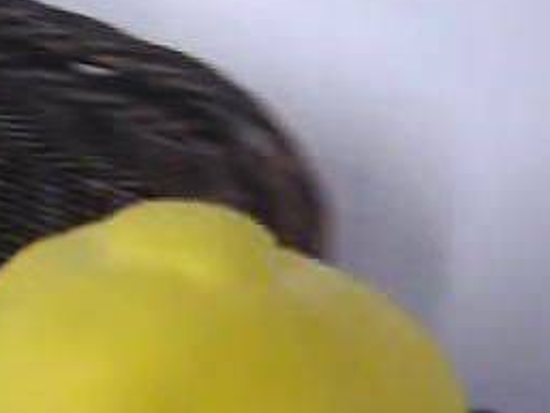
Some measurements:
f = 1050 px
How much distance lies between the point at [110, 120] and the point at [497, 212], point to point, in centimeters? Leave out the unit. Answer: 10.1
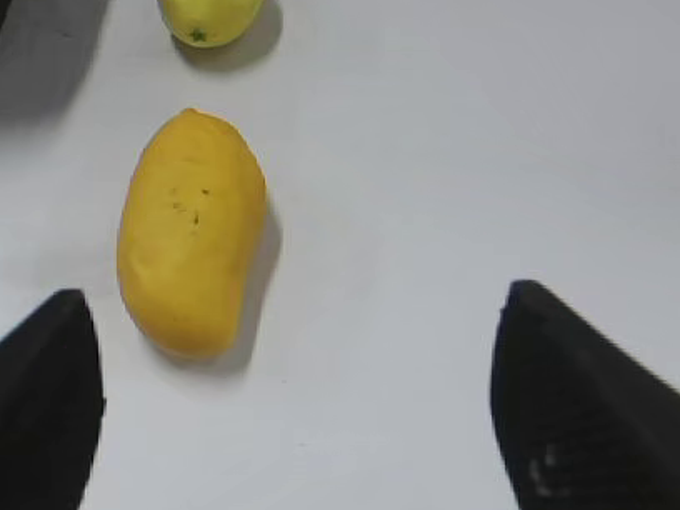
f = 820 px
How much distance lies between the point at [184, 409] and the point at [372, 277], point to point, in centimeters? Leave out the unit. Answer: 10.4
